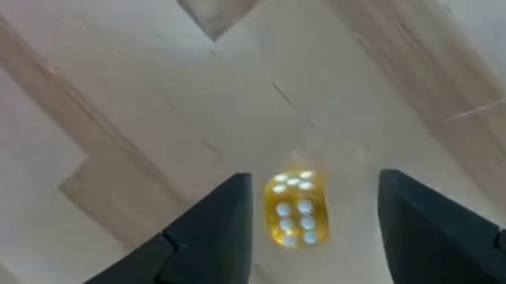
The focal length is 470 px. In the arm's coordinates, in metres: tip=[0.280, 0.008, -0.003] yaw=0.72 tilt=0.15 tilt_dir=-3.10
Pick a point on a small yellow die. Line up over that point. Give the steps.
Small yellow die: pixel (298, 207)
Where the gripper would land: (324, 199)
Gap right in the picture ≈ -0.006 m
Gap up in the picture ≈ -0.001 m
Picture right, in the arm's axes = (cos(yaw), sin(yaw)) = (cos(0.72), sin(0.72)) = (0.752, 0.659)
Picture up, in the arm's axes = (-sin(yaw), cos(yaw)) = (-0.659, 0.752)
Move = gap right × picture right + gap up × picture up = -0.006 × (0.752, 0.659) + (-0.001) × (-0.659, 0.752) = (-0.004, -0.005) m
Goal = tip + move = (0.280, 0.008) + (-0.004, -0.005) = (0.276, 0.003) m
Length of the move = √((-0.004)² + (-0.005)²) = 0.006 m
Lined up before moving (within 0.02 m)? 0.006 < 0.02, so yes
